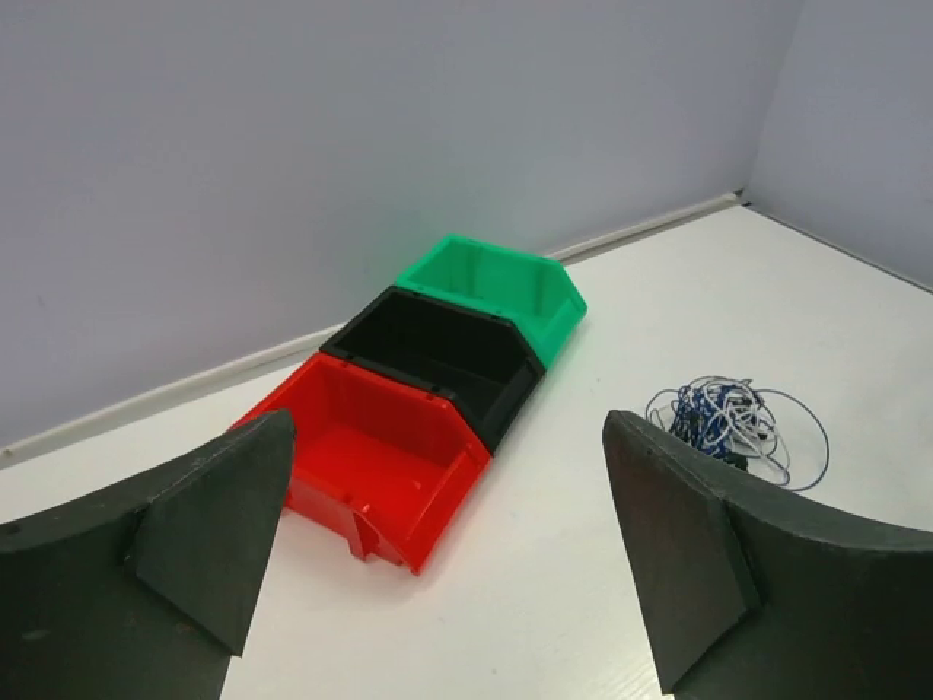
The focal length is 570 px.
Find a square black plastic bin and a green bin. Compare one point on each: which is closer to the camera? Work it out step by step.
Square black plastic bin: at (468, 356), depth: about 59.3 cm
Green bin: at (522, 288), depth: about 65.9 cm
Compare the depths: 59.3 < 65.9
Closer: square black plastic bin
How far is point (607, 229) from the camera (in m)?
0.838
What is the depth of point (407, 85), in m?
0.560
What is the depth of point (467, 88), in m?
0.595
